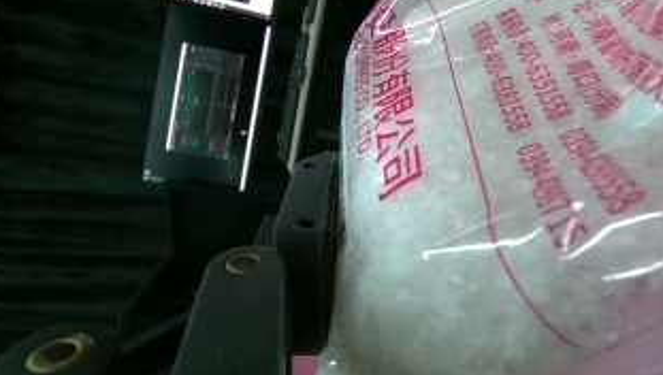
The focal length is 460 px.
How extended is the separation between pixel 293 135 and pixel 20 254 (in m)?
1.58

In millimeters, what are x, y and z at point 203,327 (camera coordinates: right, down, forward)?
(-17, 18, 62)

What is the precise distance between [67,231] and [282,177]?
3.590 feet

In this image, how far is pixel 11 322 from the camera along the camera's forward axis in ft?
7.35

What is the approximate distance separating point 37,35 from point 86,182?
649mm

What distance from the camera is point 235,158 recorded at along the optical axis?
1832 mm

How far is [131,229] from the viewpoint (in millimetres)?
2245

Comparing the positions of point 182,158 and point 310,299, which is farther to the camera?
point 182,158

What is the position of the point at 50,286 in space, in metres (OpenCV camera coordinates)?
(-1.294, 0.460, 2.240)

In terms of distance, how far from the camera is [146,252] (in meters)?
2.27

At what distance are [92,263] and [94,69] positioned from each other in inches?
34.83

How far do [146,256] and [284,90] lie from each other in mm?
1093

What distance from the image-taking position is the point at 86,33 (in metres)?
2.09

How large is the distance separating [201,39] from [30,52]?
0.87 meters

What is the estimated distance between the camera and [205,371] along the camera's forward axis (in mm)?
55

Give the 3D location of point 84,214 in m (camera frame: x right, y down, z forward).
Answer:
(-1.126, 0.123, 2.214)

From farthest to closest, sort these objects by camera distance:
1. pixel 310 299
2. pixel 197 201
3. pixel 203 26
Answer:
pixel 197 201, pixel 203 26, pixel 310 299

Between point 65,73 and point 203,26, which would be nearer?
point 203,26

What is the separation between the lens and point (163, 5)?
6.842 feet

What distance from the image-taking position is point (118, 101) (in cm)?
214.7

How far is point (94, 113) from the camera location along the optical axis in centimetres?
214.8

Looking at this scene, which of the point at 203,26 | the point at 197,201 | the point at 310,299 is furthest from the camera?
the point at 197,201

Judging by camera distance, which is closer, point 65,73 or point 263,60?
point 263,60
